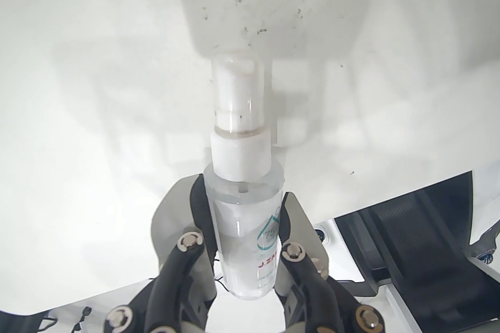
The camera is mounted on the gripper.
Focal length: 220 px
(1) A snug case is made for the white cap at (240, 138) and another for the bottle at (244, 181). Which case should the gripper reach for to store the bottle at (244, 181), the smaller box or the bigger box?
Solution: The bigger box.
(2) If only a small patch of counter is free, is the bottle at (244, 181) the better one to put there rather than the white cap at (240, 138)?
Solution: No.
